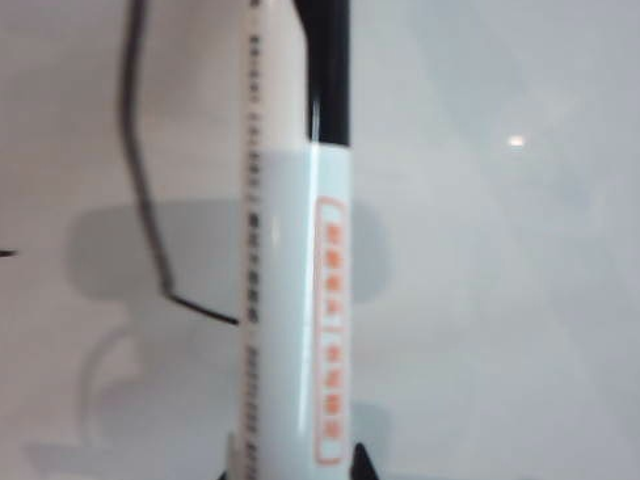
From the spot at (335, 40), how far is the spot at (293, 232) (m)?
around 0.028 m
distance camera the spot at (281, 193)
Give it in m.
around 0.080 m
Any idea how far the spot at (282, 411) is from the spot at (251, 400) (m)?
around 0.005 m
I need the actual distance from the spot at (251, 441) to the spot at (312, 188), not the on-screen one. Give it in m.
around 0.035 m
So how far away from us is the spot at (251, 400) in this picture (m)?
around 0.082 m
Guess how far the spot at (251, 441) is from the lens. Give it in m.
around 0.082 m
